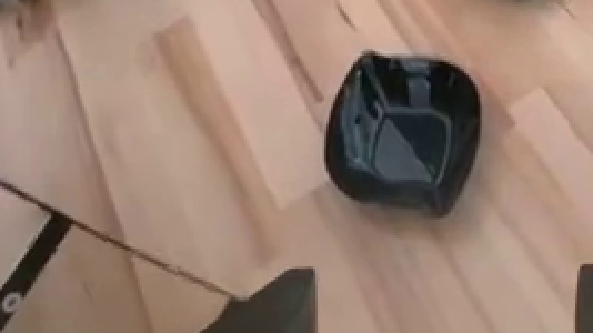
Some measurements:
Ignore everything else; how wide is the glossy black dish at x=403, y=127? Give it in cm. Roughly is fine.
Looks like 8 cm.
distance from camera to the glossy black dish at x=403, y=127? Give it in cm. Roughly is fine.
I'd say 37 cm.
